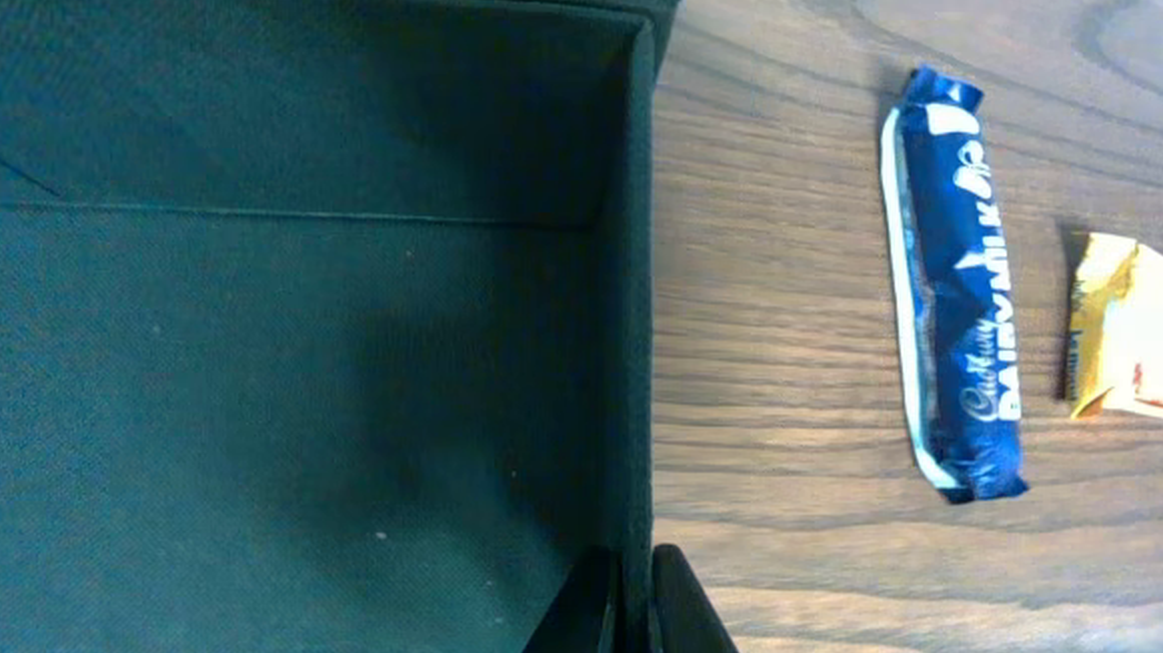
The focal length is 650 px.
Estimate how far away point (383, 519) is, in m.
0.14
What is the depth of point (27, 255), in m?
0.13
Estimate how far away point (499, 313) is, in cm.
14.5
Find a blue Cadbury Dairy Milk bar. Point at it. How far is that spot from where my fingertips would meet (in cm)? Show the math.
Where the fingertips would meet: at (621, 580), depth ≈ 9.5 cm
Blue Cadbury Dairy Milk bar: at (951, 289), depth ≈ 22.1 cm
Forward = object depth - fingertip depth = 22.1 - 9.5 = 12.6 cm
Right of the fingertips ≈ 11.1 cm
Down from the fingertips ≈ -5.4 cm
Total distance = √(forward² + right² + down²) = √(12.6² + 11.1² + (-5.4)²) = 17.6 cm
